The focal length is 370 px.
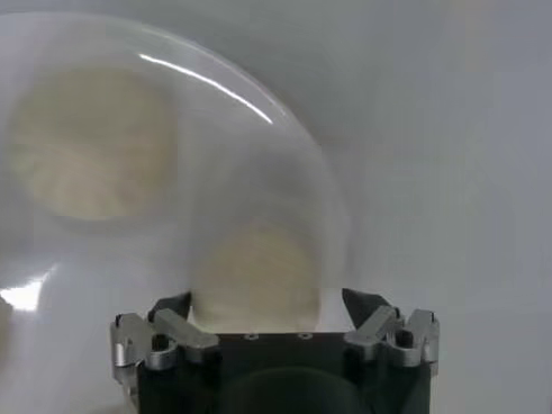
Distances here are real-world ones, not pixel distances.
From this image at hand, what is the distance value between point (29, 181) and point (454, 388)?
1.102ft

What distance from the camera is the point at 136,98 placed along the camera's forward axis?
0.20 m

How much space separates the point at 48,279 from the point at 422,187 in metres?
0.26

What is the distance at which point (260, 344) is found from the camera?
155 mm

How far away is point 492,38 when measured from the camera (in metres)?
0.30

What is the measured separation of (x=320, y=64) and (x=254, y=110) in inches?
2.60

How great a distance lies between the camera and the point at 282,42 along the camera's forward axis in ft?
0.80

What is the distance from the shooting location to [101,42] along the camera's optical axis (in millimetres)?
184

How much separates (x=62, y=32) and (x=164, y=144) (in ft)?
0.24

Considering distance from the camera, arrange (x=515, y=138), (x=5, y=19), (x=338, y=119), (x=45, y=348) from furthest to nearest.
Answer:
(x=515, y=138) > (x=338, y=119) > (x=45, y=348) > (x=5, y=19)

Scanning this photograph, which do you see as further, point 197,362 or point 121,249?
point 121,249

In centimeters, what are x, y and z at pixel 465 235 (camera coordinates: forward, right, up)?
(29.5, 14.7, -2.2)

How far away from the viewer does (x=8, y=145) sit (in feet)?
0.60

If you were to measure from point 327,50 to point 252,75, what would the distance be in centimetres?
5.7

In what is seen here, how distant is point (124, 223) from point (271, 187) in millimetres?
90

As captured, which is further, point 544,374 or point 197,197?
point 544,374

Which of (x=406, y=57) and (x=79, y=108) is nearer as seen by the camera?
(x=79, y=108)

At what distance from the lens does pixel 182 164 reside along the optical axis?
216mm

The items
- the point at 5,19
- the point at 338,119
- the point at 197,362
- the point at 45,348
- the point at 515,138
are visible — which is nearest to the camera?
the point at 197,362

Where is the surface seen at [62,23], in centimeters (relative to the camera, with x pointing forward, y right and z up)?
(17.6, -10.5, 9.1)

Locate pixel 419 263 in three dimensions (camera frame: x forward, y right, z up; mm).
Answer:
(282, 107, -42)

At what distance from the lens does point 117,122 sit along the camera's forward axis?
0.20 meters

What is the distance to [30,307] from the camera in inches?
7.65
